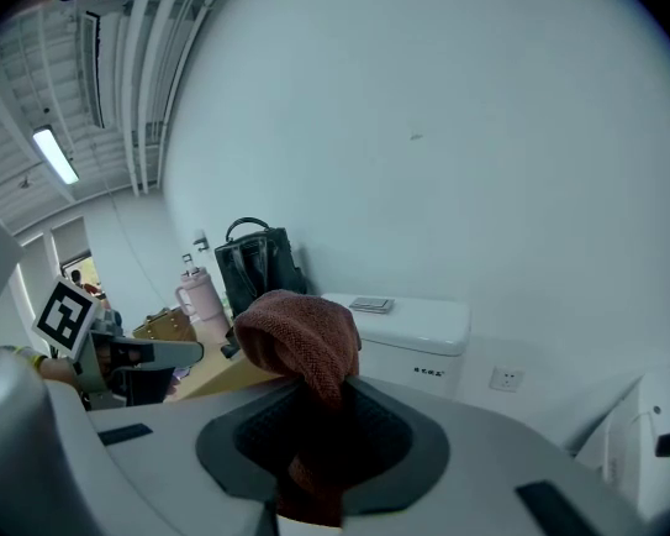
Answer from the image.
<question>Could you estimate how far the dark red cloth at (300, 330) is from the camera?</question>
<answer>Depth: 92mm.</answer>
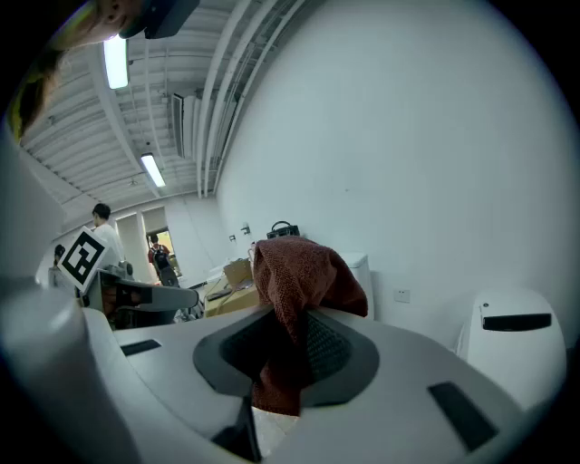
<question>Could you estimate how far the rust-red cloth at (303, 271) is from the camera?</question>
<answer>Depth: 100mm.</answer>
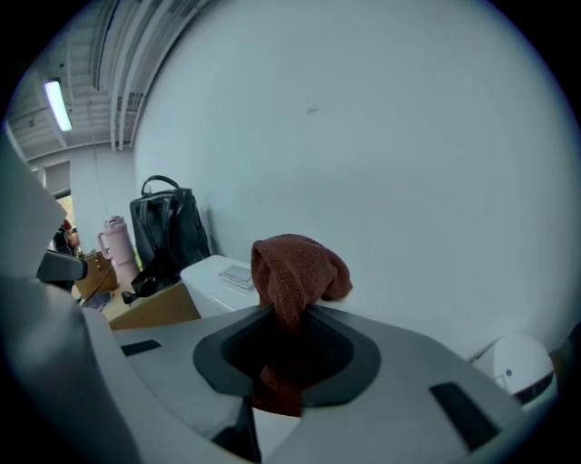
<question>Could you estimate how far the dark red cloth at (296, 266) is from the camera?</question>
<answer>Depth: 100mm.</answer>
